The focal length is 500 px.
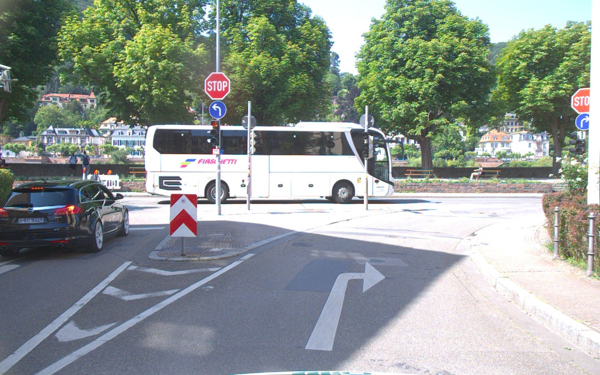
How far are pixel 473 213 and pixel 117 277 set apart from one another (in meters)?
15.8

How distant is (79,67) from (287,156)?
17.2 meters

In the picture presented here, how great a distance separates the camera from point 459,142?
128 ft

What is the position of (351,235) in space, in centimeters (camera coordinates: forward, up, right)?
(1349, -129, 123)

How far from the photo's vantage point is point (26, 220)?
30.4ft

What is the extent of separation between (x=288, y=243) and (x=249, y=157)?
9.04m

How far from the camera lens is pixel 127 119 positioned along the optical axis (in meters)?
36.1

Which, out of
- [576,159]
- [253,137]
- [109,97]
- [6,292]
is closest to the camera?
[6,292]

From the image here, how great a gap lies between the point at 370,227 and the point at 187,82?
2319 cm

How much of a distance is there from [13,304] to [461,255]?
8197 mm

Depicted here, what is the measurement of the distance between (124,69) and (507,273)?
2979cm

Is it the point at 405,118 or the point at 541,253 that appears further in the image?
the point at 405,118

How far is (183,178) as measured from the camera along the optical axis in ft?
76.6

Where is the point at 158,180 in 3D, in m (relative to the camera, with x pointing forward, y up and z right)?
(23.20, 0.19, -6.72)

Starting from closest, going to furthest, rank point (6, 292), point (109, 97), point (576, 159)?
point (6, 292) → point (576, 159) → point (109, 97)

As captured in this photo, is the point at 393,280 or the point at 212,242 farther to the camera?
the point at 212,242

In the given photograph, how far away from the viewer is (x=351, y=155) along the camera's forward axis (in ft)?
81.3

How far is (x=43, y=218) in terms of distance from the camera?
9312 mm

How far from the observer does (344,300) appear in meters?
6.57

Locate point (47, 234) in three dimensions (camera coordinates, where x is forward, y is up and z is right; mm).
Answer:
(9216, -872, -4710)

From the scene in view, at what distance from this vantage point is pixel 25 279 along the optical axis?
7.85m

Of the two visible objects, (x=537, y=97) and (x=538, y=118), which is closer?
(x=537, y=97)

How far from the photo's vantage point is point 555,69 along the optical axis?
41.6 m
